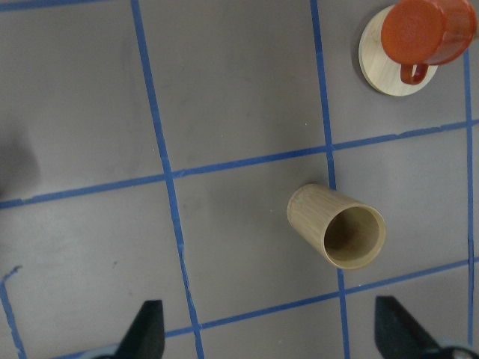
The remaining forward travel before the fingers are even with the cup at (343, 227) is 13.0 inches.
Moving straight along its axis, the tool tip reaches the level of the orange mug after 8.0 inches.
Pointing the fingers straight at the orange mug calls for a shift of 6.7 inches right and 7.1 inches up.
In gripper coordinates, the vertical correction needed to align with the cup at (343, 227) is 1.9 inches down.
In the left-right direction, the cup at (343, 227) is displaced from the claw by 5.2 inches right.
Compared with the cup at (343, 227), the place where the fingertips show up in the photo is lower.
